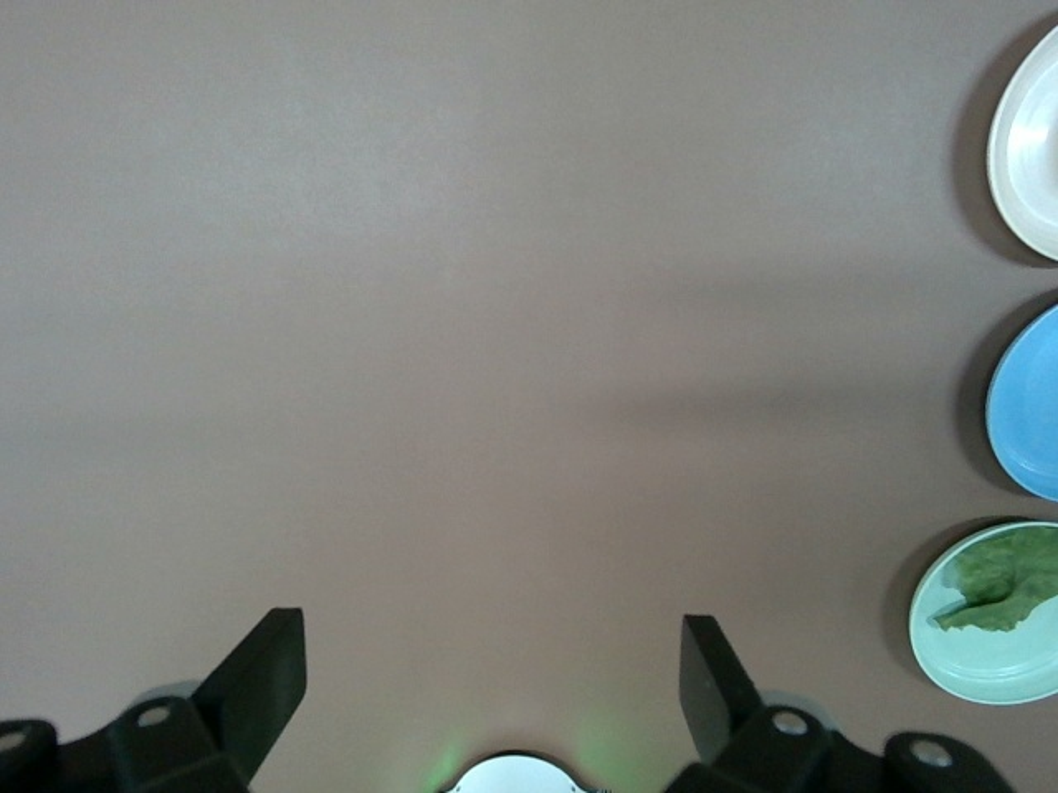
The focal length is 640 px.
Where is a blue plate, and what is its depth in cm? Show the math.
Position in the image: (1022, 395)
Edges: (1021, 332), (1021, 486)
Span in pixels = 486 - 332 = 154 px
Actual span: about 14.0 cm
Depth = focal length * actual span / span in pixels = 640 * 14.0 / 154 = 58.2 cm
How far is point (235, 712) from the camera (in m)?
0.12
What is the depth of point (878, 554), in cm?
61.0
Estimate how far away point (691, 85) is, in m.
0.51
